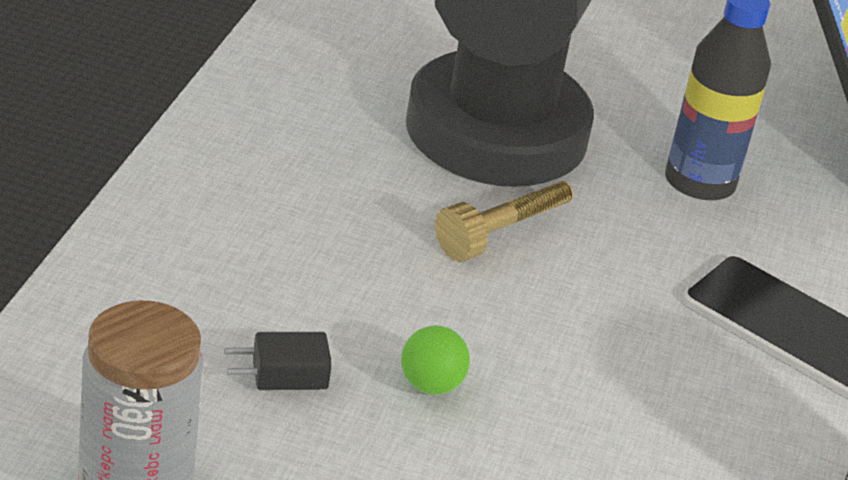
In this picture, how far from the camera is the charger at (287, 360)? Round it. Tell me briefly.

1.2 meters or so.

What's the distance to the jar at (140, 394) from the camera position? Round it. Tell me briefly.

Estimated at 1.1 meters.

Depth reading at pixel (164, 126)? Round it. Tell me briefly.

Roughly 1.4 meters from the viewpoint.

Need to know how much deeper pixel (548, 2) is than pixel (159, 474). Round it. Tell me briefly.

Pixel (548, 2) sits 0.2 meters further back.

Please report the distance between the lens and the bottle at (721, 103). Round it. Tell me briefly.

The bottle at (721, 103) sits about 1.4 meters away.

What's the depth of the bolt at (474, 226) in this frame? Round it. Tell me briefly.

The depth is 1.3 meters.

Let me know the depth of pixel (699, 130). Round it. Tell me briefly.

Pixel (699, 130) sits about 1.4 meters away.

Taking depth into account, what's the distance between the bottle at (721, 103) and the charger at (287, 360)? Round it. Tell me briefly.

About 0.4 meters, straight-line.

